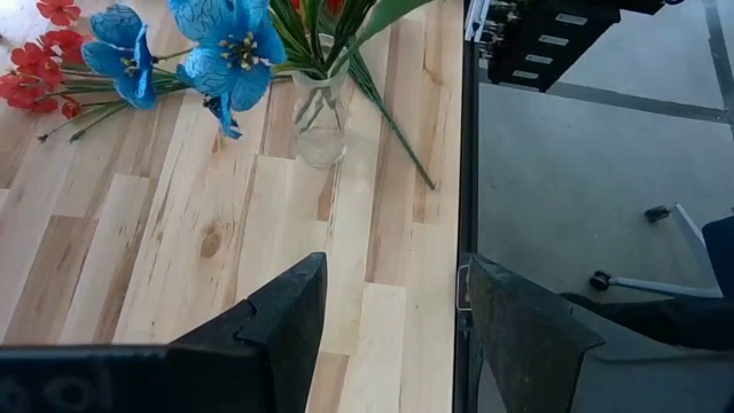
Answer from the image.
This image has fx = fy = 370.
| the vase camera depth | 16.2 inches |
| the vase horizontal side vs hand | left |
